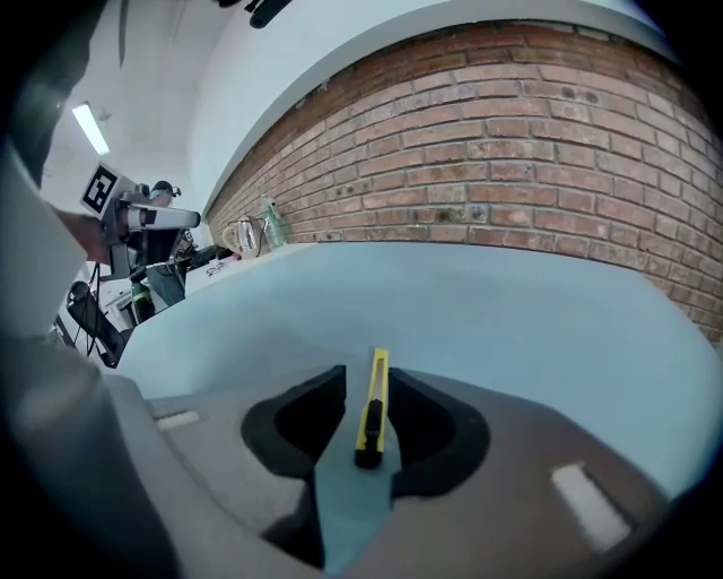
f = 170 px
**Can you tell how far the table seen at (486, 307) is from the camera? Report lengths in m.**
The estimated depth of the table seen at (486, 307) from the camera is 0.197 m.

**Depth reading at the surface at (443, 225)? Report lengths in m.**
The distance between the lens and the surface at (443, 225) is 0.464 m.

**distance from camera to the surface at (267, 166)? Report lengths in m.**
The surface at (267, 166) is at a depth of 0.809 m.

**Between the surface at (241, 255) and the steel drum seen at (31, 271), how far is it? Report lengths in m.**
I can't tell, because I don't see any steel drum.

